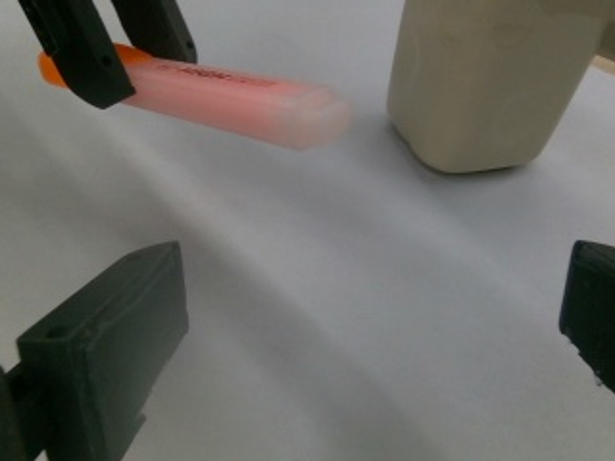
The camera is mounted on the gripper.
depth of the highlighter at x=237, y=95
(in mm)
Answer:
119 millimetres
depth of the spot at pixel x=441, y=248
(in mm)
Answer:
195 millimetres
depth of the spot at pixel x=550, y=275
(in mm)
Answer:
185 millimetres
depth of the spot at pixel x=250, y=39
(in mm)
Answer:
349 millimetres
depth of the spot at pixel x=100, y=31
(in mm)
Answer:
130 millimetres
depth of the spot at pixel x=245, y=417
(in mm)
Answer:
139 millimetres
